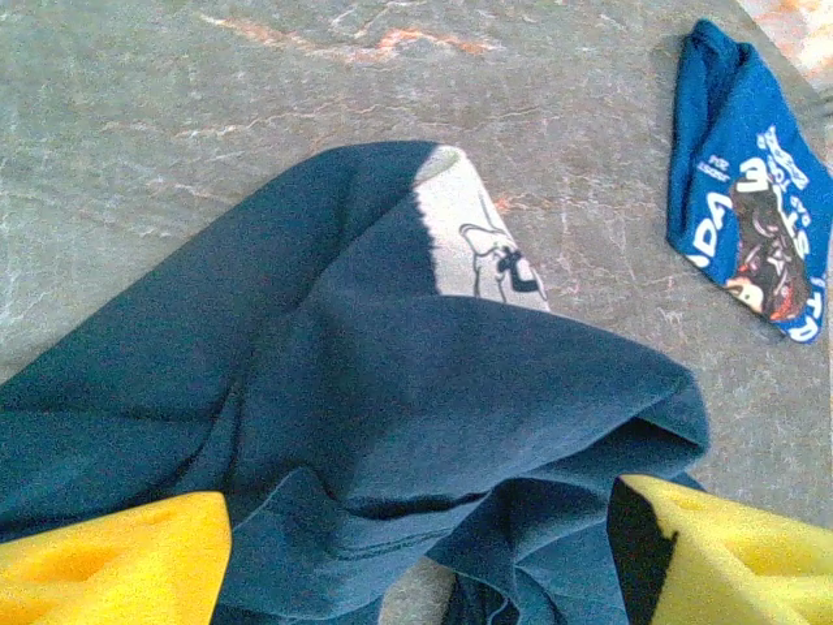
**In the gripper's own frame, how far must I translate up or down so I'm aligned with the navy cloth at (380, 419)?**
Shift 3.3 centimetres down.

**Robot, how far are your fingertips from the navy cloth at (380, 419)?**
Distance is 7.7 centimetres.

